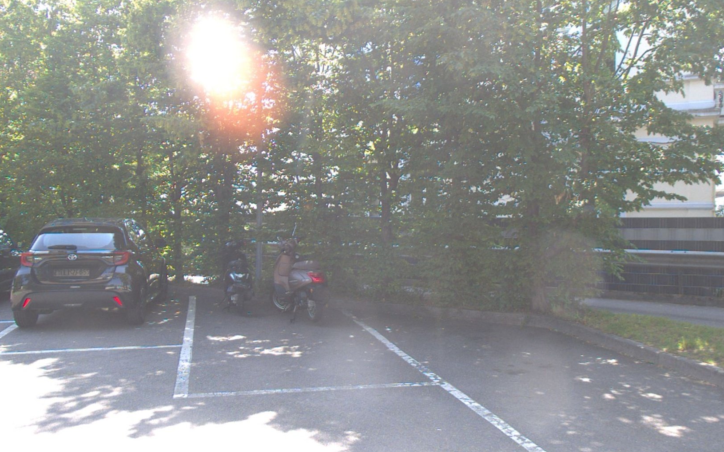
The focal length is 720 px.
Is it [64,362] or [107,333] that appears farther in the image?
[107,333]

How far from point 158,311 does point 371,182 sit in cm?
400

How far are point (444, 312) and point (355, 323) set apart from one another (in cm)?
150

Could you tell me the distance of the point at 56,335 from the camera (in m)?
9.36

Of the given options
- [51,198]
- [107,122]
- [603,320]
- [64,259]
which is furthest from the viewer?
[51,198]

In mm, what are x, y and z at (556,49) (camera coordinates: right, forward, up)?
(2531, 9379, 2196)

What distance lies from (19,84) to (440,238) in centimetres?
1131

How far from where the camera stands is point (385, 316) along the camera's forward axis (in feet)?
35.6

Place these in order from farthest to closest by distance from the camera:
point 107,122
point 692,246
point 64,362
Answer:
point 107,122
point 692,246
point 64,362

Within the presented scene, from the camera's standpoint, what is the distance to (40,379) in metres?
6.92

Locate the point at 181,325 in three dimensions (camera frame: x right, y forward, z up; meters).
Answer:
(-2.54, 10.08, -1.34)

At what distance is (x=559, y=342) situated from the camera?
877 cm

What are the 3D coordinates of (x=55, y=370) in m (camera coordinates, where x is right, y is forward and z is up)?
(-3.14, 7.32, -1.42)

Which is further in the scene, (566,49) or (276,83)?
(276,83)

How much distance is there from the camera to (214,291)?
13501 millimetres

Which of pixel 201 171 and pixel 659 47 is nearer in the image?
pixel 659 47

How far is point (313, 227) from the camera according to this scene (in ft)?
39.5

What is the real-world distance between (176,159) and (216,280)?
240 cm

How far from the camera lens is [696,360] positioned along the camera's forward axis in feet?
23.2

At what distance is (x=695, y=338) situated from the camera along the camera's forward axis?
25.0ft

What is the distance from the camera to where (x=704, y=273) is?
12930mm

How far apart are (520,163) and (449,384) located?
4.23 metres

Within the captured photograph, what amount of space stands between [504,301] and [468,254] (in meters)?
1.01
